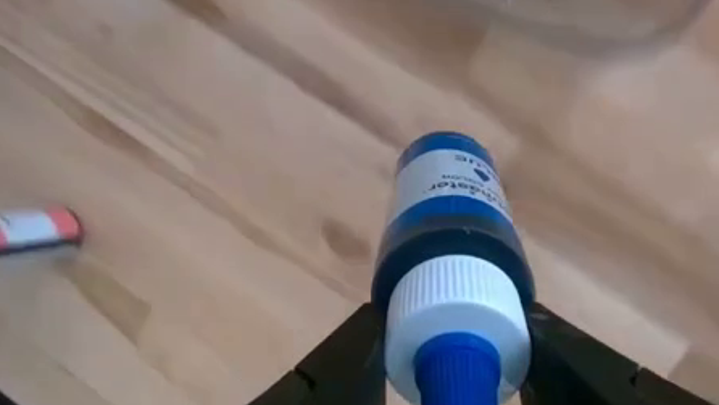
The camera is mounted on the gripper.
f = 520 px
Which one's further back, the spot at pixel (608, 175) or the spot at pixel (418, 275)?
spot at pixel (608, 175)
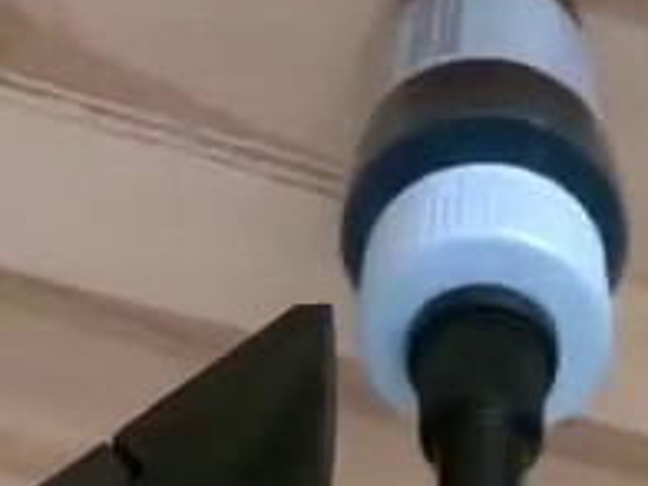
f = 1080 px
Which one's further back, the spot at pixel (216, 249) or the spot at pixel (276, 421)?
spot at pixel (216, 249)
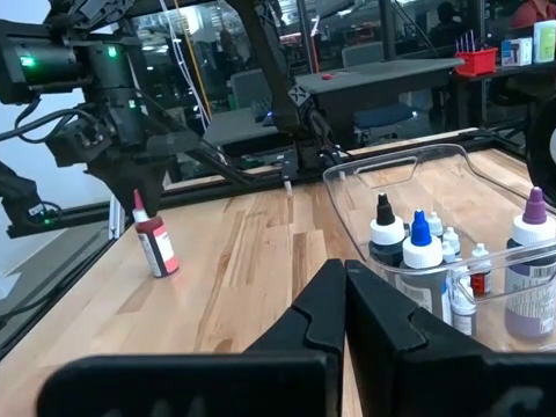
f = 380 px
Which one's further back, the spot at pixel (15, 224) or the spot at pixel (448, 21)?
spot at pixel (448, 21)
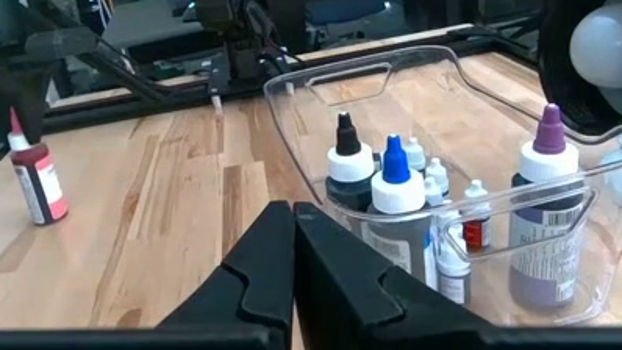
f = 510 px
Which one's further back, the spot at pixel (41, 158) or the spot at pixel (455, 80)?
spot at pixel (455, 80)
